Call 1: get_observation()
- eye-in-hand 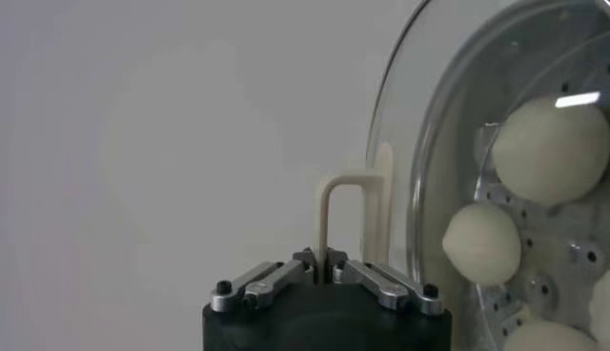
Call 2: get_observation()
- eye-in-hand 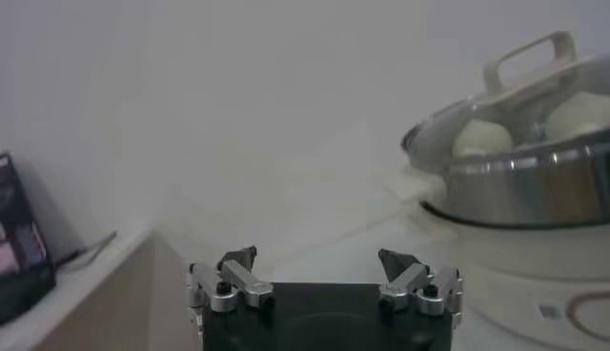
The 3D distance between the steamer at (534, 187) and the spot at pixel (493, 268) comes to 11.0 cm.
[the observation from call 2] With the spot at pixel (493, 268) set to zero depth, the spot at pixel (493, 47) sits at 29.5 cm.
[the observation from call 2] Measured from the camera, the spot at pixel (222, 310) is 14.3 cm away.
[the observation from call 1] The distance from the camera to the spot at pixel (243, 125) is 49.8 cm.
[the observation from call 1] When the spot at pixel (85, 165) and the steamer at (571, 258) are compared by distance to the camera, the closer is the steamer at (571, 258).
